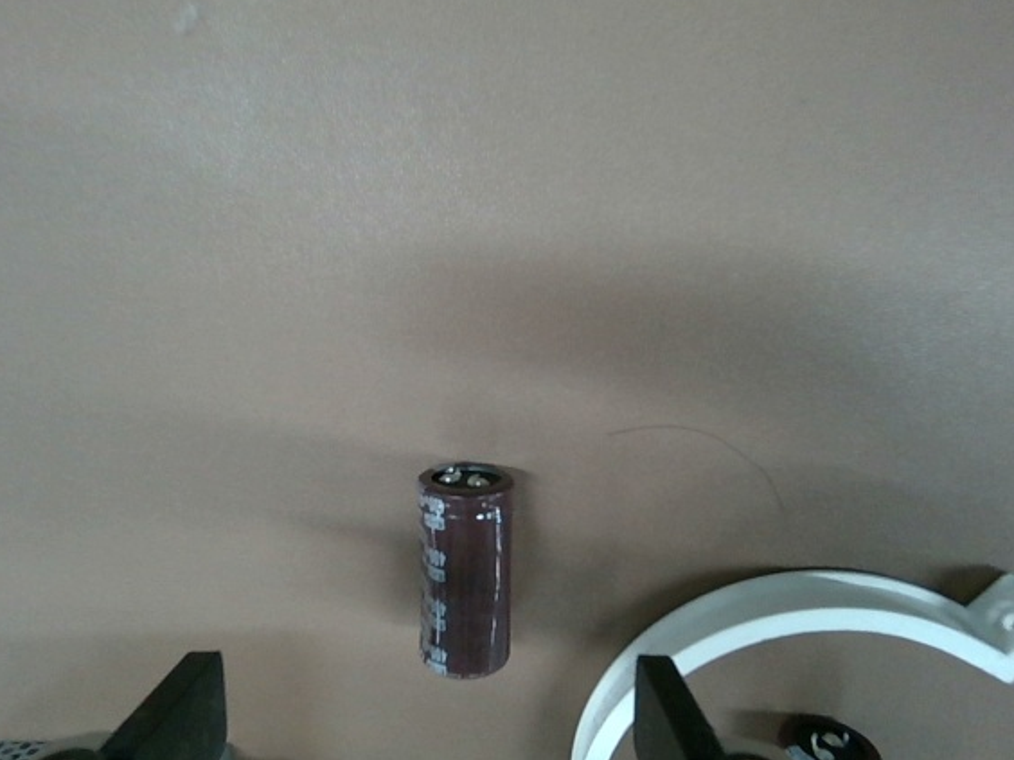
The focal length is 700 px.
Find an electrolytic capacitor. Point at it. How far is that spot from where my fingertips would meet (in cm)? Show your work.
Where the fingertips would meet: at (429, 693), depth ≈ 16.4 cm
Electrolytic capacitor: at (466, 570), depth ≈ 20.6 cm
Ahead = object depth - fingertip depth = 20.6 - 16.4 = 4.2 cm
Right of the fingertips ≈ 0.8 cm
Down from the fingertips ≈ -2.1 cm
Straight-line distance = √(ahead² + right² + down²) = √(4.2² + 0.8² + (-2.1)²) = 4.8 cm
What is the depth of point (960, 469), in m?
0.214
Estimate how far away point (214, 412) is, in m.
0.230
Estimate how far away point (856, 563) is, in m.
0.224
